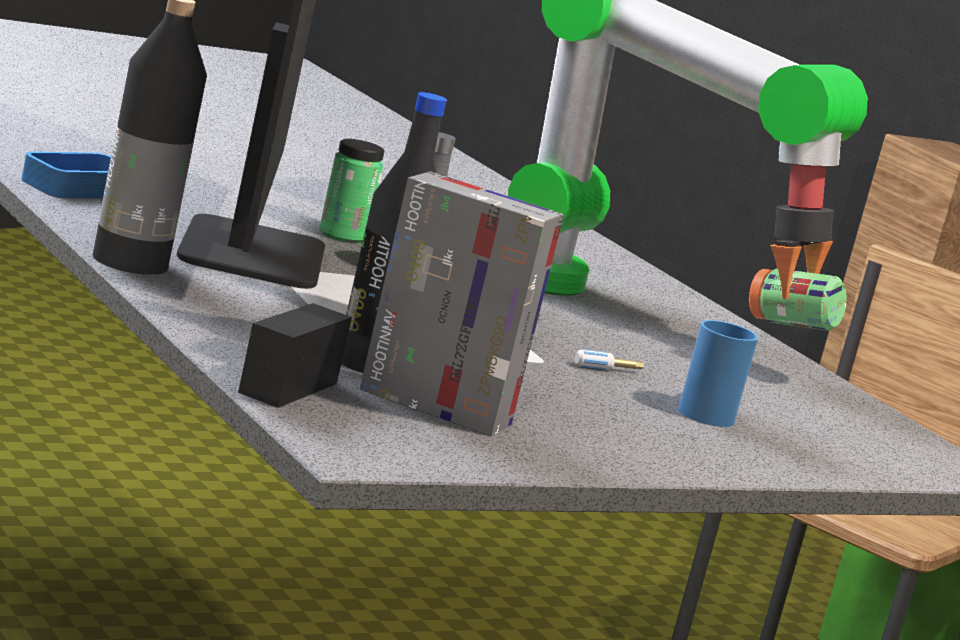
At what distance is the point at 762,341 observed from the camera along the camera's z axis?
291.6 cm

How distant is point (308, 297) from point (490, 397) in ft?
1.351

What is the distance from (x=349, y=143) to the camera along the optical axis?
9.474 feet

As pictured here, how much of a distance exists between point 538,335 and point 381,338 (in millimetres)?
415

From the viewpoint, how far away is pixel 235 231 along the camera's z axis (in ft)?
8.890

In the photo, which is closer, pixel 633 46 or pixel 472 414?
pixel 472 414

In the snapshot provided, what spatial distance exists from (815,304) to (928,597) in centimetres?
177.0

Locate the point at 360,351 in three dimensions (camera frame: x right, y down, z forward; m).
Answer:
(-0.127, 0.034, 2.388)

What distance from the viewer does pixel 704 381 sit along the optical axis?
8.186 feet

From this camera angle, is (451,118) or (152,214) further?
(451,118)

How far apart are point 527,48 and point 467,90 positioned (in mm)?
240

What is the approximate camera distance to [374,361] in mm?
2324

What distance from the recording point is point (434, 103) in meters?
2.336

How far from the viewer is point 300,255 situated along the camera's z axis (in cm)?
275.1

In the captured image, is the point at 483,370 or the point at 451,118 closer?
the point at 483,370

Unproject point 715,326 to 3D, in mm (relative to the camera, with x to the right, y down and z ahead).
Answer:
(266, 7, 2535)

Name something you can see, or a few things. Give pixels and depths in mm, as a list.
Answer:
- monitor (269, 244): 2767 mm
- block (294, 354): 2216 mm

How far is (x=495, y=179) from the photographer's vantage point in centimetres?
349.5
